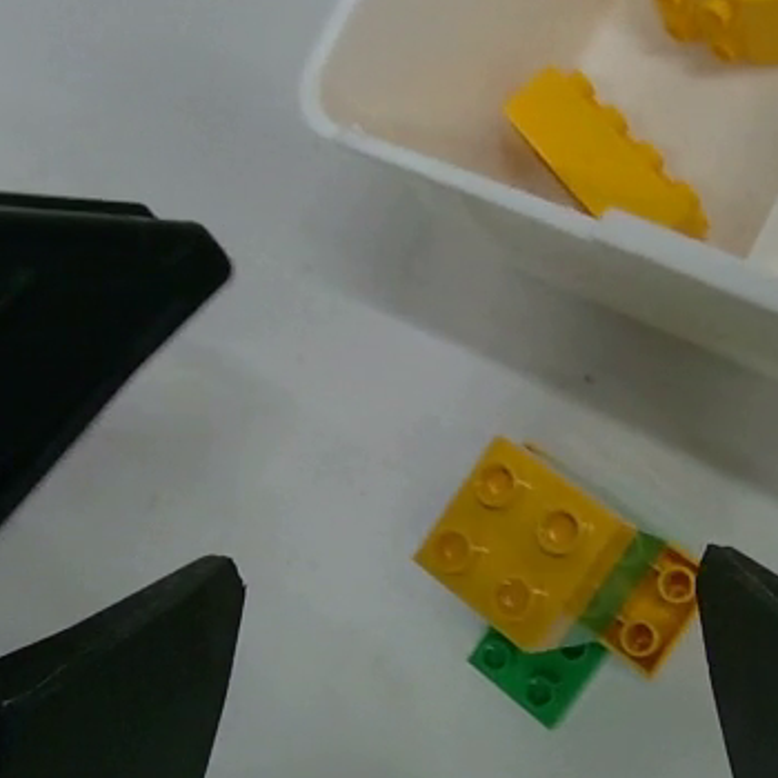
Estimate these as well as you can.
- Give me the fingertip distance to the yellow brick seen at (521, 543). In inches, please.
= 1.0
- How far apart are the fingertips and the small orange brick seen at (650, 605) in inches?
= 3.3
